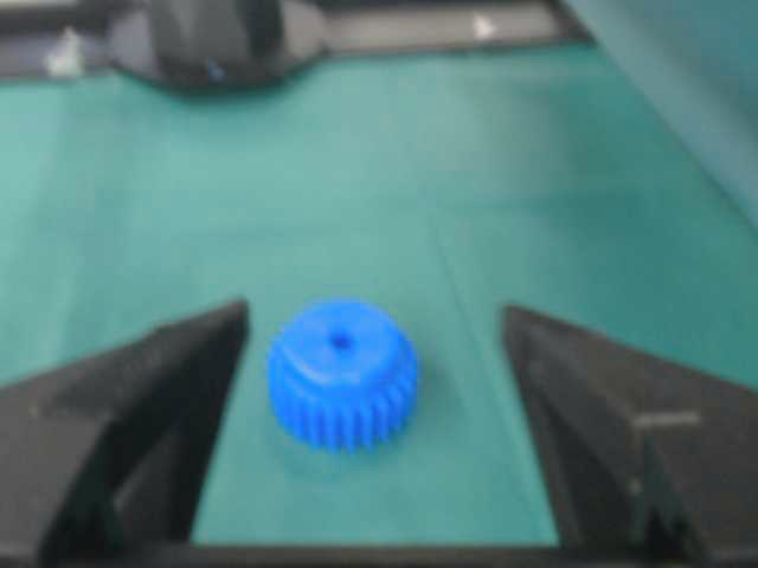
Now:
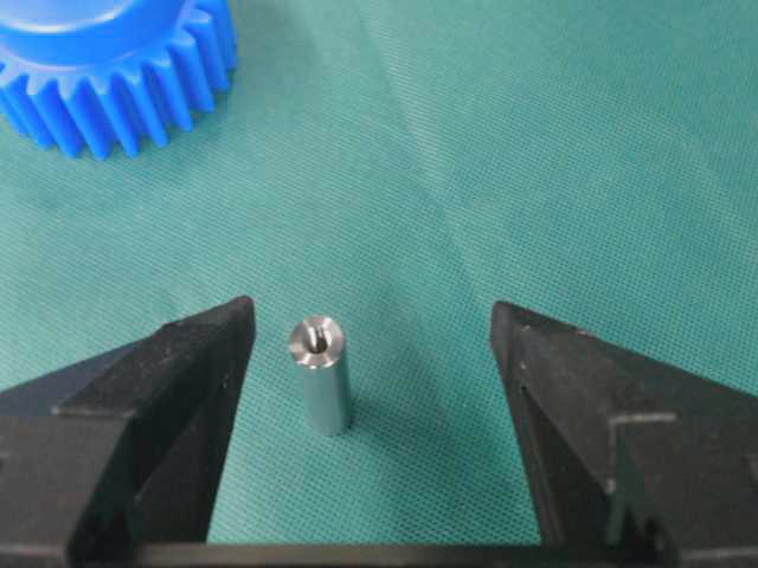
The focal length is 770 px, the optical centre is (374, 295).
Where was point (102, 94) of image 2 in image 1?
[350, 420]
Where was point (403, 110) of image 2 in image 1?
[513, 448]
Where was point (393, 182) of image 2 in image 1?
[505, 492]
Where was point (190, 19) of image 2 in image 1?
[400, 384]
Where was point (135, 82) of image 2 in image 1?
[368, 416]
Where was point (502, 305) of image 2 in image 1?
on the gripper
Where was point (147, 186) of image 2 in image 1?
[358, 473]
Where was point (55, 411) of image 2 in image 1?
on the gripper
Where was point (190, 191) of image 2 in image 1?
[383, 480]
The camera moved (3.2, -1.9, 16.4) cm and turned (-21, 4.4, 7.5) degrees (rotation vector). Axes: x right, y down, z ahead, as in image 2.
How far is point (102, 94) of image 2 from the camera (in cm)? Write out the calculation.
In image 1: (350, 420)
Lens distortion: small
With the camera's turn undone = (350, 420) rotated by (21, -4.4, -7.5) degrees = (288, 141)
Shift in x = 288 − 102 = 186 px
Pixels from centre = 288 − 374 = -86 px
Depth = (focal length × move right − pixels from centre × move ahead) / shift = (770 × 3.2 − (-86) × 16.4) / 186 = (2464 − (-1410.4)) / 186 = 3874.4 / 186 = 20.8 cm
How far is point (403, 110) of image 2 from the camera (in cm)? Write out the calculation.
In image 1: (513, 448)
Lens distortion: small
With the camera's turn undone = (513, 448) rotated by (21, -4.4, -7.5) degrees = (452, 148)
Shift in x = 452 − 403 = 49 px
Pixels from centre = 452 − 374 = 78 px
Depth = (focal length × move right − pixels from centre × move ahead) / shift = (770 × 3.2 − 78 × 16.4) / 49 = (2464 − 1279.2) / 49 = 1184.8 / 49 = 24.2 cm
